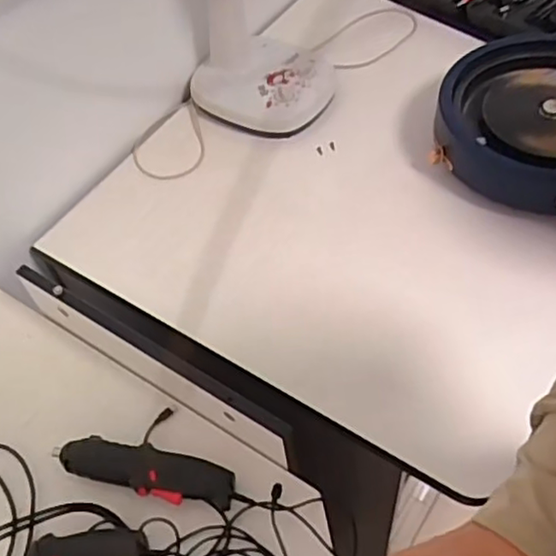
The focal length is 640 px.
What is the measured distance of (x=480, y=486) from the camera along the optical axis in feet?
2.242

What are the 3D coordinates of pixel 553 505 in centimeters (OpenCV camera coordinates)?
(14.6, 12.1, 34.4)

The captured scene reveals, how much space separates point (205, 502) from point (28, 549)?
187 millimetres

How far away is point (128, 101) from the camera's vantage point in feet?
3.886

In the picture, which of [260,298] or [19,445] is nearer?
[19,445]

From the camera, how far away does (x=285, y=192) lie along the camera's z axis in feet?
3.096

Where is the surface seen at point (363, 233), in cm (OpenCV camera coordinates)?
(11.8, -6.1, 89.6)

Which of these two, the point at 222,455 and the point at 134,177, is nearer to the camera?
the point at 222,455

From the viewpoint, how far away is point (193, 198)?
96.0cm

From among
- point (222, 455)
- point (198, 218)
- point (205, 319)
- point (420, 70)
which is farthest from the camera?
point (420, 70)

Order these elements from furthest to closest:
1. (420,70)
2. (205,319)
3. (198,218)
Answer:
1. (420,70)
2. (198,218)
3. (205,319)

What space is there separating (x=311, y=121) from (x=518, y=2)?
473 mm

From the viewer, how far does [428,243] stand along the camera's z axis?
0.879m

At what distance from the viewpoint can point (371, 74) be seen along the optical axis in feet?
3.693

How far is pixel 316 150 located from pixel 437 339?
14.85 inches

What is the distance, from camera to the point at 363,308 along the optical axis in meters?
0.837

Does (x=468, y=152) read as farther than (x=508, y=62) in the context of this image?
No

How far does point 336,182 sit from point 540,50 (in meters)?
0.376

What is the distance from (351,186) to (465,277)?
8.51 inches

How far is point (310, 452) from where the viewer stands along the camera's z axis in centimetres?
78.4

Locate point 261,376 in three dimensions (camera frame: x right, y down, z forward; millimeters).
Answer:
(-21, 121, 786)

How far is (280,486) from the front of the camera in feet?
2.258

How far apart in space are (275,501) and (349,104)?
0.659m
